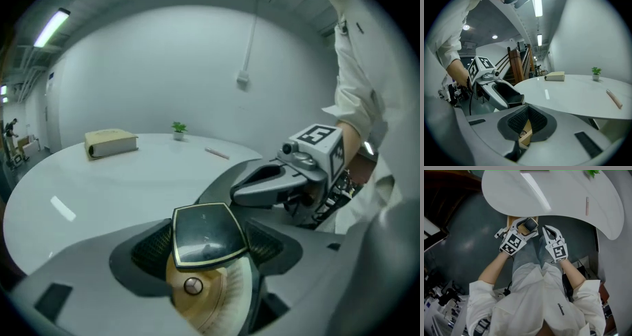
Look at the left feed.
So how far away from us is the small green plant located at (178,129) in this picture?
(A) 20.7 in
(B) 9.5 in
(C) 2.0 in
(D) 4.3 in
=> (A) 20.7 in
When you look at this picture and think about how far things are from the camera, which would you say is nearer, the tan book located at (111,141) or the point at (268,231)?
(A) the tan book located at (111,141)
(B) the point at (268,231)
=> (B) the point at (268,231)
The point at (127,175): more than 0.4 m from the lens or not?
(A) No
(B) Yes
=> (A) No
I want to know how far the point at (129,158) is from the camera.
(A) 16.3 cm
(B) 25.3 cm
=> (B) 25.3 cm
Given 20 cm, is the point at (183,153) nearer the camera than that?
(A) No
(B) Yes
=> (A) No
